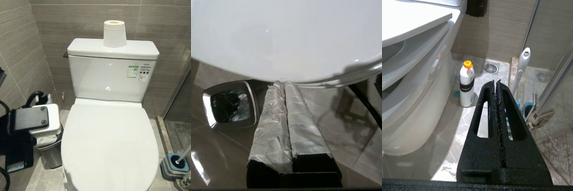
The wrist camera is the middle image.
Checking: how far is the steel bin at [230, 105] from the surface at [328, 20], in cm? around 52.1cm
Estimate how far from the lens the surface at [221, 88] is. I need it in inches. around 24.0in
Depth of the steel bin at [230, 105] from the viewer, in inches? around 28.0in
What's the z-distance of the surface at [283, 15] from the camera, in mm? around 362mm
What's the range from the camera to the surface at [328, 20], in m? around 0.344m
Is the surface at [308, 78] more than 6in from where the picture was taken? yes
